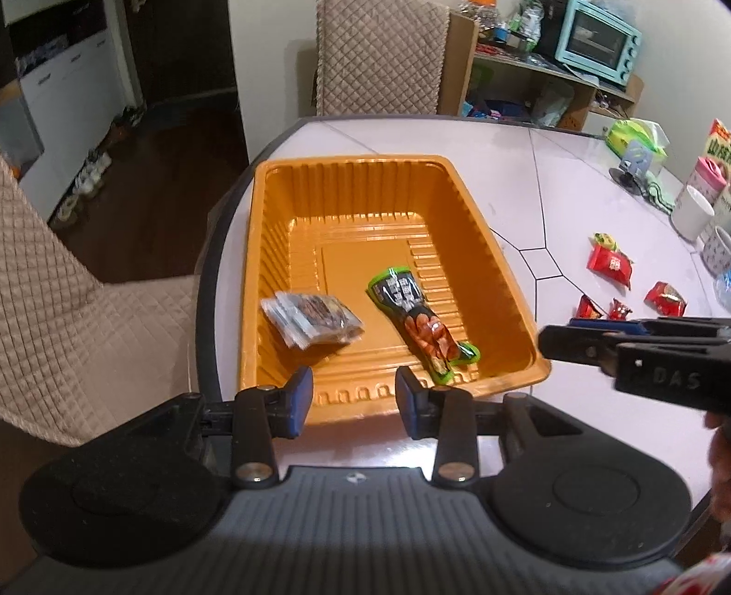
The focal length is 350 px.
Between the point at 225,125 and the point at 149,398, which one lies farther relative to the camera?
the point at 225,125

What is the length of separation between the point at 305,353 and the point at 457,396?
0.673 feet

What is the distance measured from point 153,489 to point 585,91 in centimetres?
156.0

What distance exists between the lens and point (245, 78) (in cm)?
111.7

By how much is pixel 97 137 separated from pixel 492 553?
279.8 centimetres

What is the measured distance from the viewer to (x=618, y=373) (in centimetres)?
11.7

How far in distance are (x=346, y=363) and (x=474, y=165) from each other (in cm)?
38.0

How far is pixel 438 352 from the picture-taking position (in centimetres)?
27.8

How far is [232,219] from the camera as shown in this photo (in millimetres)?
386

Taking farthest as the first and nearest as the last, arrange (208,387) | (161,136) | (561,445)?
(161,136) → (208,387) → (561,445)

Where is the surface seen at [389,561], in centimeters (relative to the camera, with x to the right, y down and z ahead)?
(0.4, 3.9, 4.0)

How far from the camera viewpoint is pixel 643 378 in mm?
106

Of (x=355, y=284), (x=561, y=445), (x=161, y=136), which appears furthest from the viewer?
(x=161, y=136)

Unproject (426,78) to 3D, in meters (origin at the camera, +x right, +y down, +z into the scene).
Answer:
(0.217, -0.759, 1.014)

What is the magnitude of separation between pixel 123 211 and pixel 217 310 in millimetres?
1674

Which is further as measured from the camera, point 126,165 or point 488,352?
point 126,165

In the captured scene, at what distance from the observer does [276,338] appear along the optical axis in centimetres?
25.5

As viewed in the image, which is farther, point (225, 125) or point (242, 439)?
point (225, 125)

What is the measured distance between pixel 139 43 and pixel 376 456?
323.1 cm

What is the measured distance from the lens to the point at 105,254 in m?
1.282

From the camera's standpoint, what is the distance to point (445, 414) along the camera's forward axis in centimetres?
8.9

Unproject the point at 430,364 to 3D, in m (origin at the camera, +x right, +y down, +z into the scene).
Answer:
(0.054, 0.056, 0.281)

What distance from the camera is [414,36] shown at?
2.935ft
